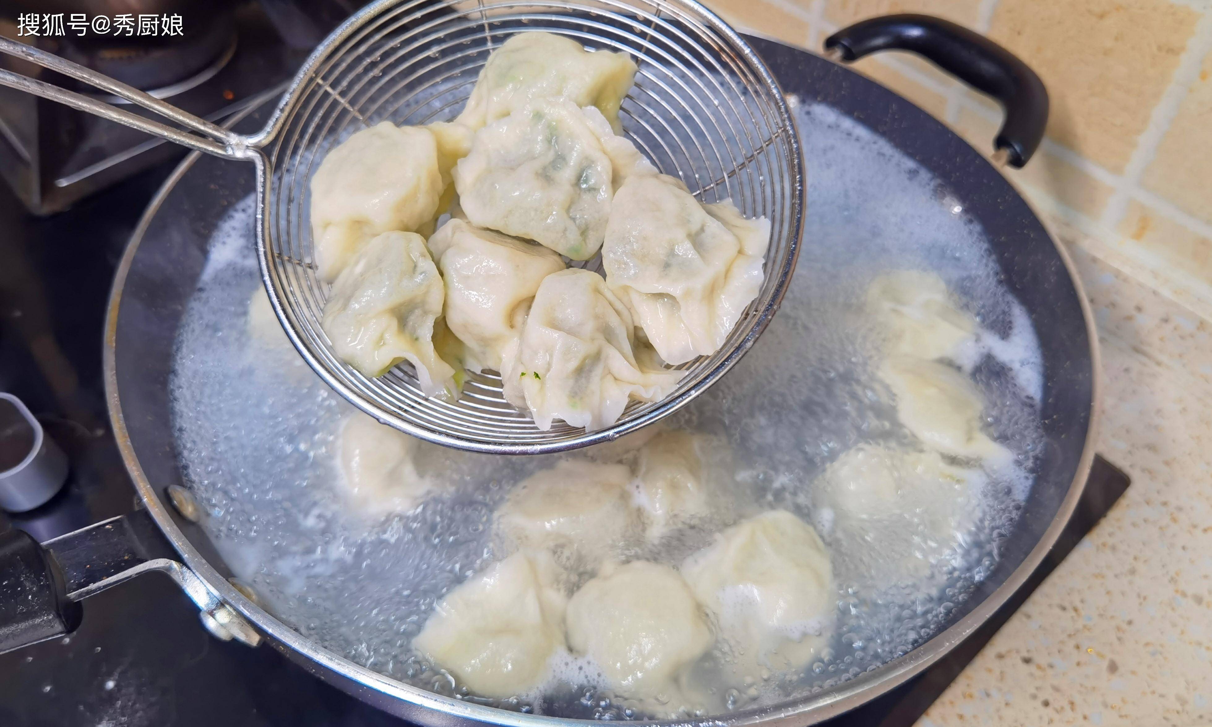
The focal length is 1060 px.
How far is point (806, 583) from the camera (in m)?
0.34
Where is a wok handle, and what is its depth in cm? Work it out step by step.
Location: (965, 67)
Opposite edges: (861, 21), (1047, 118)
Span in the image = sqrt((1047 - 861)**2 + (118 - 21)**2) = 210 px
Physical span ~ 7.5 cm
Depth = focal length * physical span / span in the image = 1060 * 7.5 / 210 = 37.9 cm
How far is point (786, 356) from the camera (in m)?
0.40
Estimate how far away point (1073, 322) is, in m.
0.36
